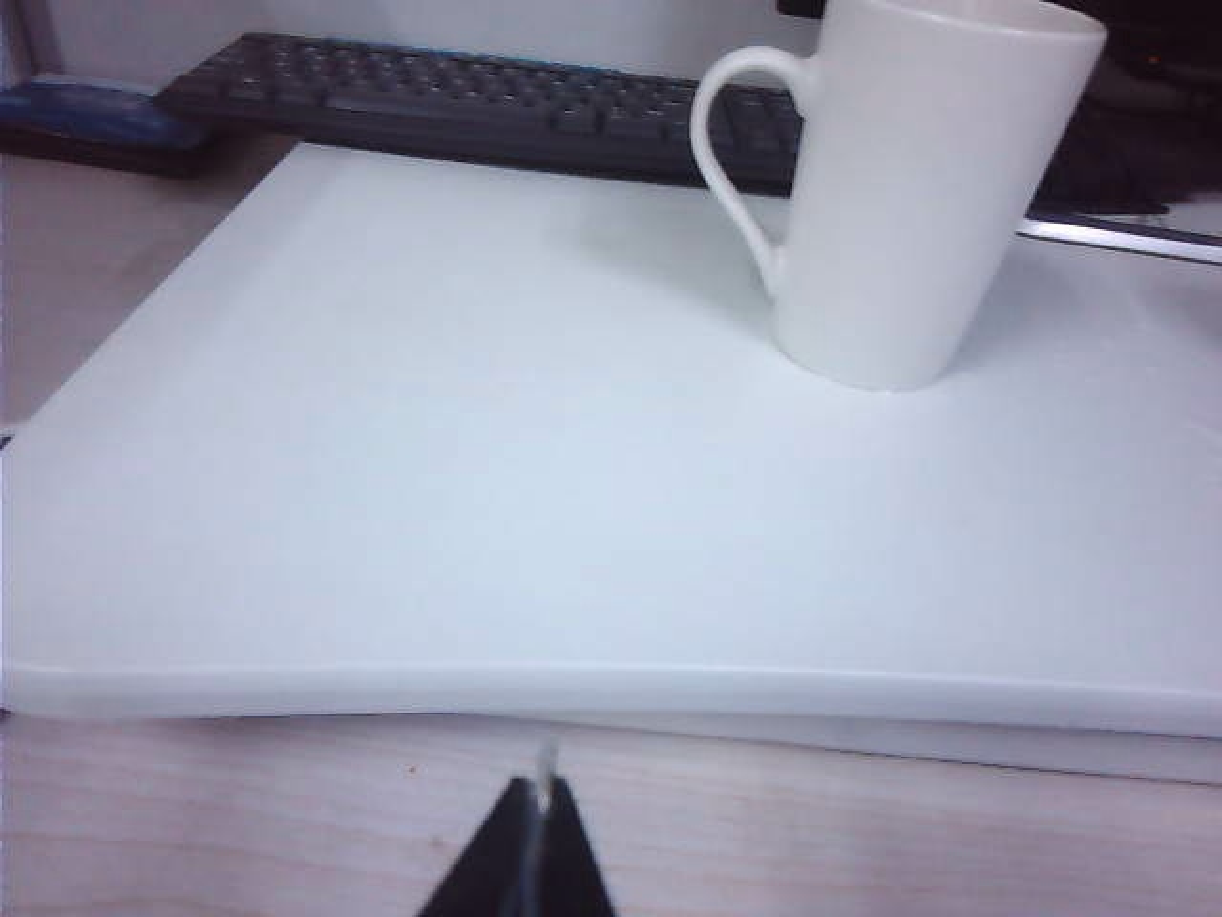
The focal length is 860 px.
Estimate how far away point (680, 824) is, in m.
0.231
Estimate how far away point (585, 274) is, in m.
0.366
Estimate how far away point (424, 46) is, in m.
0.535
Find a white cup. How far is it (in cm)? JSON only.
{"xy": [936, 104], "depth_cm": 25.4}
